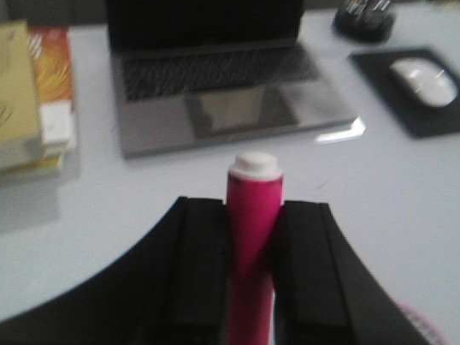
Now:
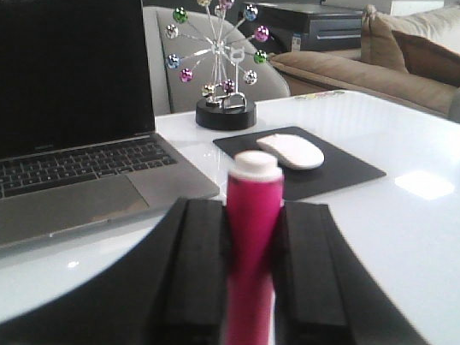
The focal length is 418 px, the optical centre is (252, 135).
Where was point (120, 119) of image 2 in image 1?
[270, 26]
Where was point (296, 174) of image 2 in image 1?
[424, 110]
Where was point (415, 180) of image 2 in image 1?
out of view
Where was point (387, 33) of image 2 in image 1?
out of view
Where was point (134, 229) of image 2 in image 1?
[287, 143]
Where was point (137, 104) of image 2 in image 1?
[286, 13]
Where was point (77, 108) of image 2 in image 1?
[237, 13]
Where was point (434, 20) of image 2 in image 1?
out of view
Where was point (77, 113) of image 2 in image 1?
[237, 18]
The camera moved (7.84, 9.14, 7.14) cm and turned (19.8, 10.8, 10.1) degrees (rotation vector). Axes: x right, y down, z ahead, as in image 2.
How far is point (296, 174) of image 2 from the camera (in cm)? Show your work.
In image 1: (424, 110)
Lens distortion: small
With the camera's turn undone = (424, 110) rotated by (-19.8, -10.8, -10.1) degrees = (347, 232)
Parallax in y = 232 - 174 = 58 px
Pixels from centre = 232 - 135 = 97 px
Depth = (focal length * move down - pixels from centre * move ahead) / parallax = (418 * 9.14 - 97 * 7.14) / 58 = (3820.52 - 692.58) / 58 = 3127.94 / 58 = 53.9 cm
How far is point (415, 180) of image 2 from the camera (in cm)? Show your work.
In image 1: out of view, so can't triangulate
Depth: about 54.9 cm
